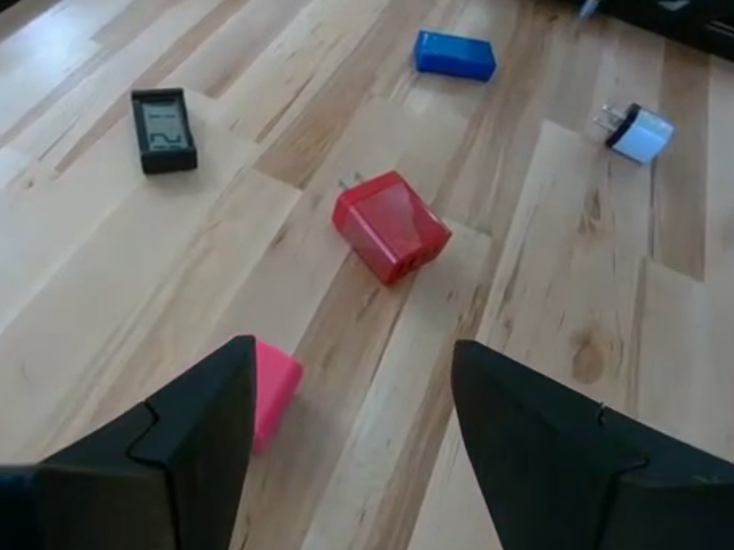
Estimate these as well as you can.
1. If a cover slid in from the right edge of the image, would the red block at pixel (x=395, y=233) be hidden after or before the pink charger?
Options: after | before
before
2. In the camera image, which way should you not move to go from the pink charger toward the small blue block at pixel (x=449, y=55), right or left?
Options: left | right
left
3. If they were matching objects, which would take up fewer pixels in this wrist-camera shot, the pink charger or the small blue block at pixel (x=449, y=55)?
Options: the pink charger | the small blue block
the small blue block
4. Which of the small blue block at pixel (x=449, y=55) or the pink charger could the wrist camera touch with a shorter straight move?
Options: the small blue block | the pink charger
the pink charger
